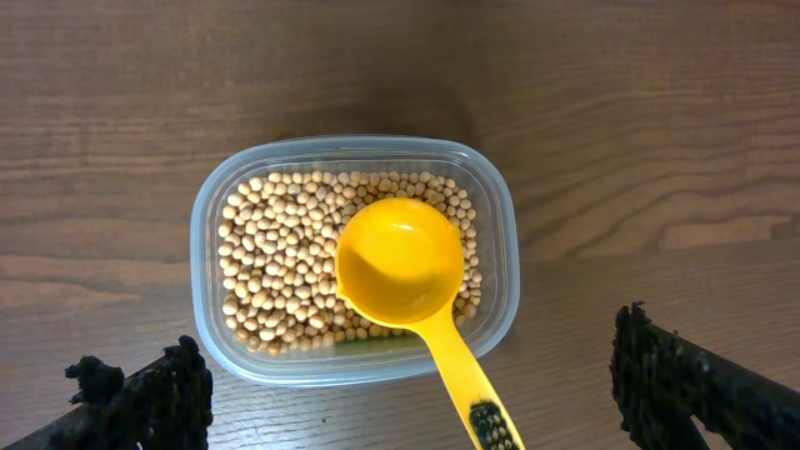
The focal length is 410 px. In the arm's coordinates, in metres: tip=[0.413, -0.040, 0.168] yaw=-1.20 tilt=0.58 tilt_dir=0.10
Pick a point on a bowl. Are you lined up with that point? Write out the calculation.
Bowl: pixel (363, 361)
Where the gripper would land: (356, 316)
Offset right in the image ≈ 0.003 m
Offset up in the image ≈ -0.022 m
Image right, in the arm's axes = (cos(yaw), sin(yaw)) = (cos(-1.20), sin(-1.20)) = (0.362, -0.932)
Image up, in the arm's axes = (-sin(yaw), cos(yaw)) = (0.932, 0.362)
Move = offset right * image right + offset up * image up = 0.003 * (0.362, -0.932) + (-0.022) * (0.932, 0.362) = (-0.019, -0.011) m
Goal = tip + move = (0.413, -0.040) + (-0.019, -0.011) = (0.394, -0.051) m
Distance to move = sqrt((-0.019)^2 + (-0.011)^2) = 0.022 m
Lined up (within 0.02 m)? 0.022 >= 0.02, so no
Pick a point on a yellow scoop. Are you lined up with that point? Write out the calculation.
Yellow scoop: pixel (398, 250)
Where the gripper would land: (356, 316)
Offset right in the image ≈ 0.020 m
Offset up in the image ≈ 0.035 m
Image right, in the arm's axes = (cos(yaw), sin(yaw)) = (cos(-1.20), sin(-1.20)) = (0.362, -0.932)
Image up, in the arm's axes = (-sin(yaw), cos(yaw)) = (0.932, 0.362)
Move = offset right * image right + offset up * image up = 0.020 * (0.362, -0.932) + 0.035 * (0.932, 0.362) = (0.040, -0.006) m
Goal = tip + move = (0.413, -0.040) + (0.040, -0.006) = (0.453, -0.046) m
Distance to move = sqrt(0.040^2 + (-0.006)^2) = 0.040 m
Lined up (within 0.02 m)? 0.040 >= 0.02, so no
